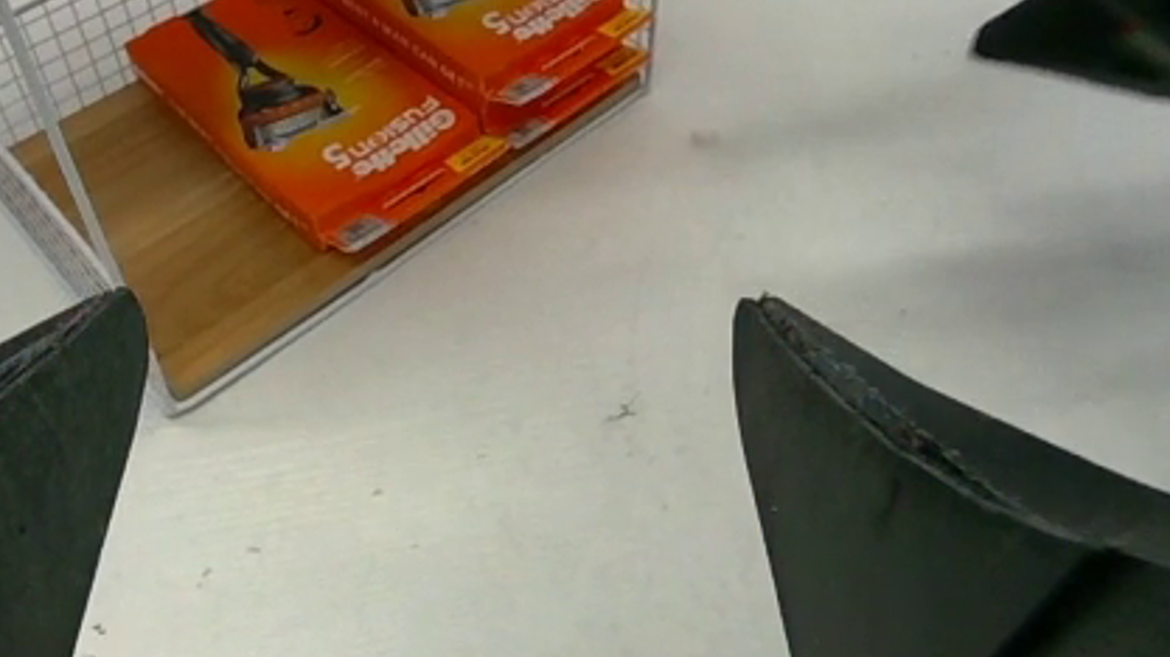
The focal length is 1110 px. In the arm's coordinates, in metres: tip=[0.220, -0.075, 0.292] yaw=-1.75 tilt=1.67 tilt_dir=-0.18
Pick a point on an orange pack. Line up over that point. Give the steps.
Orange pack: at (338, 130)
Spot straight below the gripper: below the picture
Offset right in the picture ≈ -0.073 m
Offset up in the picture ≈ 0.299 m
Picture right, in the arm's axes = (cos(yaw), sin(yaw)) = (cos(-1.75), sin(-1.75)) = (-0.178, -0.984)
Picture up, in the arm's axes = (-sin(yaw), cos(yaw)) = (0.984, -0.178)
Move = offset right × picture right + offset up × picture up = -0.073 × (-0.178, -0.984) + 0.299 × (0.984, -0.178) = (0.307, 0.019) m
New position = tip + move = (0.220, -0.075) + (0.307, 0.019) = (0.527, -0.056) m
Length of the move = √(0.307² + 0.019²) = 0.308 m
Lined up before the move (within 0.02 m)? 0.308 ≥ 0.02, so no
